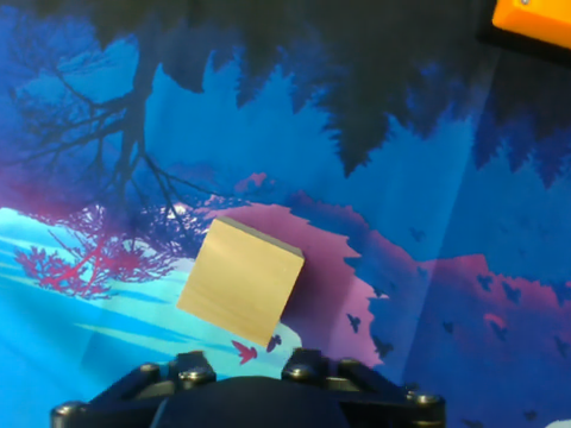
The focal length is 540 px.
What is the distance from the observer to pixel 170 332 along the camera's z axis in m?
0.38

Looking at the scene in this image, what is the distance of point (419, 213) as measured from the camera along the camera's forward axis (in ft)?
1.24

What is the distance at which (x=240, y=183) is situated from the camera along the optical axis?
0.38 m

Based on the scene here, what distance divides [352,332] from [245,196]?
0.395ft

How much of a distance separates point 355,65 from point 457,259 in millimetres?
151

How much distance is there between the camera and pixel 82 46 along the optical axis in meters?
0.37

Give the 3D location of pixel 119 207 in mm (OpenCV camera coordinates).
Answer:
(-117, -5, 374)

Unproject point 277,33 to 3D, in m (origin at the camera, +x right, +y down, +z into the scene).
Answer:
(-0.005, -0.126, 0.375)

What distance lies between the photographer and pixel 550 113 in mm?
377

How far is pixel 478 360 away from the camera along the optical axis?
37.9 cm

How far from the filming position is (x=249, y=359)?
0.38 meters

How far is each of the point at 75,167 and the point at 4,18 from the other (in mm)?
118

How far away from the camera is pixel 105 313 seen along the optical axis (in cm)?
37.4

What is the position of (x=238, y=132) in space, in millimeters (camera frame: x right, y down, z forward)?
(-33, -57, 375)

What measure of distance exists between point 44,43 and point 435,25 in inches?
10.79

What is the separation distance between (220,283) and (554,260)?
9.06 inches

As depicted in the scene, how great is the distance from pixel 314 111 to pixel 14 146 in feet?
0.70

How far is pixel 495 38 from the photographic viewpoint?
0.38 meters
